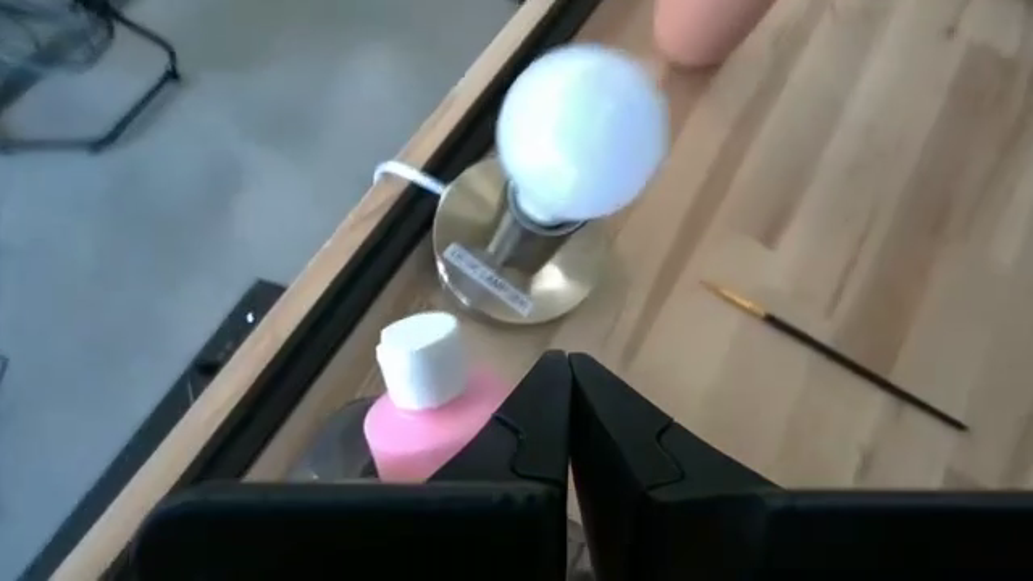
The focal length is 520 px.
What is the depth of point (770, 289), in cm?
31.3
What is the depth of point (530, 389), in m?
0.086
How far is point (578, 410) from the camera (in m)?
0.085
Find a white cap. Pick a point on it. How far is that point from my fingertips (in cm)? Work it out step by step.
Where the fingertips would meet: pixel (568, 385), depth ~ 11.0 cm
White cap: pixel (422, 354), depth ~ 15.9 cm
Forward = object depth - fingertip depth = 15.9 - 11.0 = 4.9 cm
Right of the fingertips ~ -4.0 cm
Down from the fingertips ~ -0.1 cm
Total distance = sqrt(forward**2 + right**2 + down**2) = sqrt(4.9**2 + (-4.0)**2 + (-0.1)**2) = 6.3 cm
